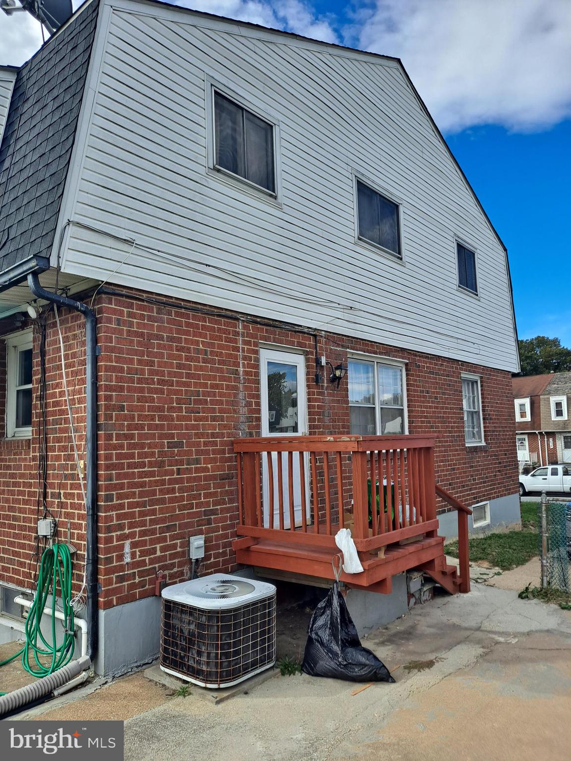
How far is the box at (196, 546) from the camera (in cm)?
508.0
